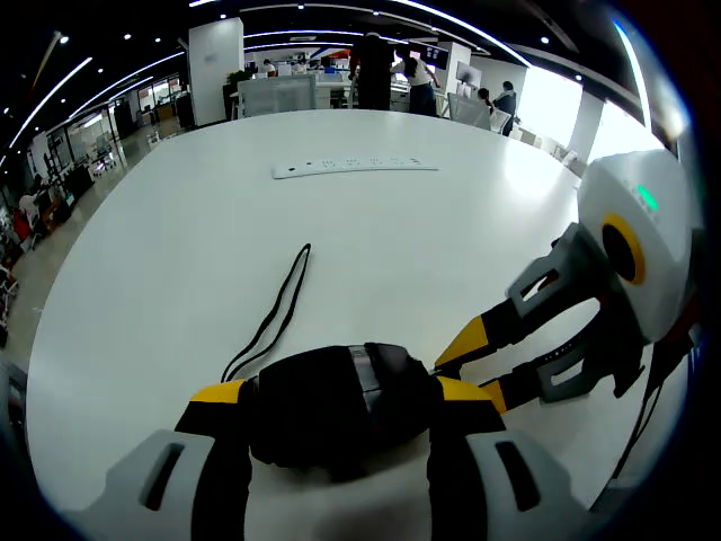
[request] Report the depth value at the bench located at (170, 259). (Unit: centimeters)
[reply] ~20.8 centimeters
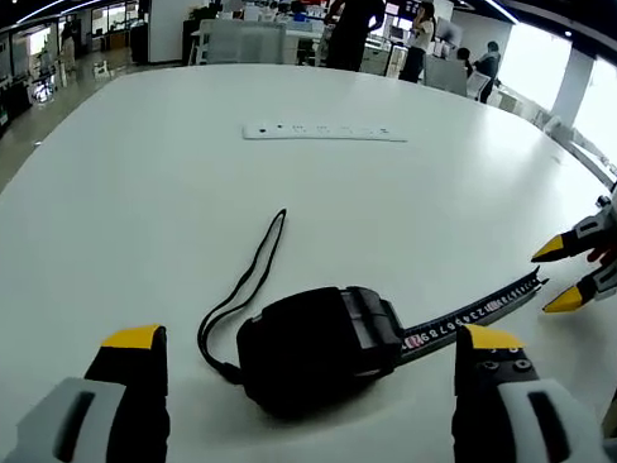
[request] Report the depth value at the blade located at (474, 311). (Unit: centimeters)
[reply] ~20.0 centimeters
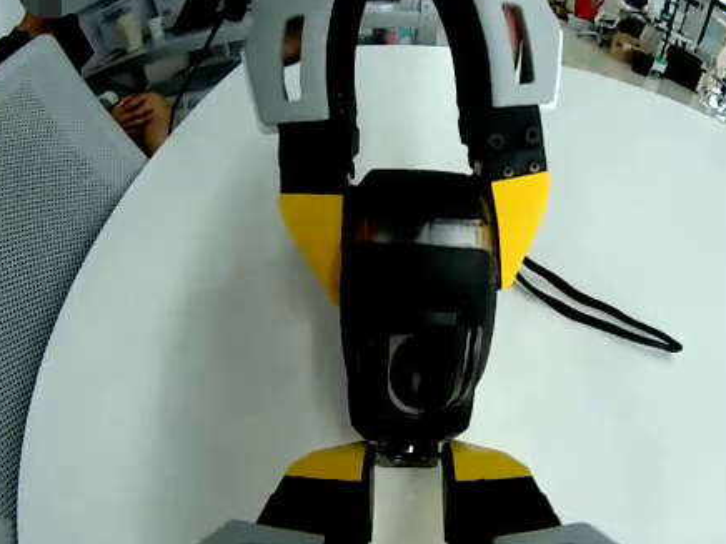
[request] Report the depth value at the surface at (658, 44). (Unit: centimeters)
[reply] ~234.6 centimeters
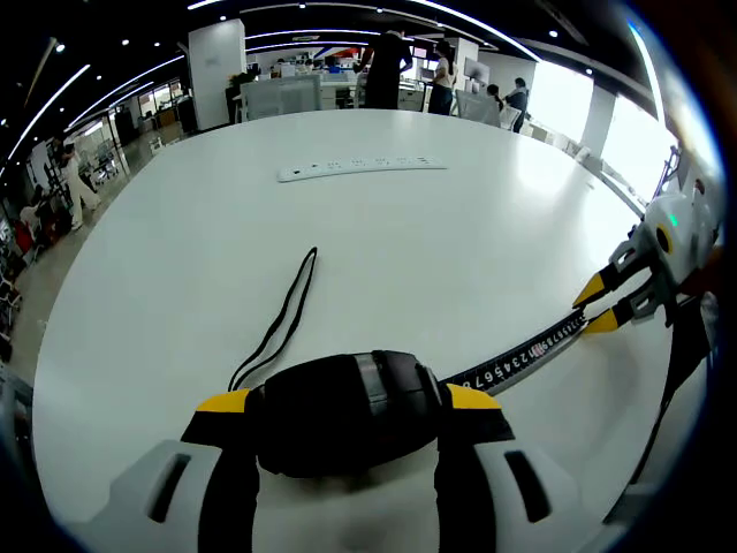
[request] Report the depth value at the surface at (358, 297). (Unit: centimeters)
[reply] ~19.7 centimeters
